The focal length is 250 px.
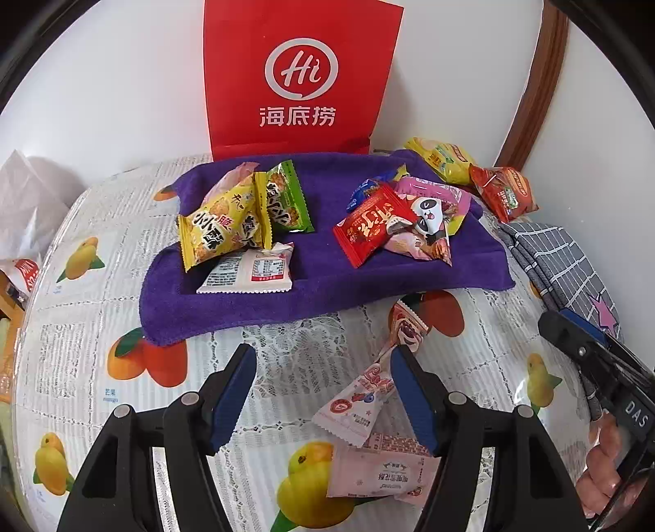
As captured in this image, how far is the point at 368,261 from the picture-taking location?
0.794ft

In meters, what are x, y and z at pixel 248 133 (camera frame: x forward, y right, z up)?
(0.269, -0.096, 0.193)

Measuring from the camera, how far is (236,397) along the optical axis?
0.283 ft

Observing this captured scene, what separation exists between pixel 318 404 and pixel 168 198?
31.0 cm

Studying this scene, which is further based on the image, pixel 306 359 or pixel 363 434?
pixel 306 359

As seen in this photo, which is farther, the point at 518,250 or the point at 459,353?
the point at 518,250

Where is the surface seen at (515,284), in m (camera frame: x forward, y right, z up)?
(0.257, 0.249, 0.001)

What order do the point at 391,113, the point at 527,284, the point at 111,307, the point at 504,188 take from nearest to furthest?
the point at 111,307, the point at 527,284, the point at 504,188, the point at 391,113

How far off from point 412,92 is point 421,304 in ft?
1.364

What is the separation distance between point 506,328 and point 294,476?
25.1cm

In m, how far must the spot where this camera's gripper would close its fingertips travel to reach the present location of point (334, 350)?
0.060

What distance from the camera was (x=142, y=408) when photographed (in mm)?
135

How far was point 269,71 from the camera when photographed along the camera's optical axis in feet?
0.668

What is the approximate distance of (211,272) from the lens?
0.184 meters

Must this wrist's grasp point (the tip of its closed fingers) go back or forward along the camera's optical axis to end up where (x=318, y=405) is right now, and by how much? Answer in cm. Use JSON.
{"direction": "forward", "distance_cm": 3.2}

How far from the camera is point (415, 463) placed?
0.125 meters

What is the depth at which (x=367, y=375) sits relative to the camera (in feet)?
0.521

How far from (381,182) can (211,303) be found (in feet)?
0.740

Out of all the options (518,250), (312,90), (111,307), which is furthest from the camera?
(518,250)

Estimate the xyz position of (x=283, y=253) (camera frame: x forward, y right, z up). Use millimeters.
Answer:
(203, -33, 25)

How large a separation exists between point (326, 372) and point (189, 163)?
1.254 ft

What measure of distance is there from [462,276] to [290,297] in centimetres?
17.2

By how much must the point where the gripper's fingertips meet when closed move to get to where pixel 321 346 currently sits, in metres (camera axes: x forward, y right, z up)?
(0.058, -0.001, -0.012)

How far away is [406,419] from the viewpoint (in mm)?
161

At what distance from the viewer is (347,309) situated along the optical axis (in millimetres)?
207

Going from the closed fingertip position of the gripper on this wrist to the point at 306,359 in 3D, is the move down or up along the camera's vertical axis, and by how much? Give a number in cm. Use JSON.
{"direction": "down", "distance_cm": 2.1}

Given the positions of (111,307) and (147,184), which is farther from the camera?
(147,184)
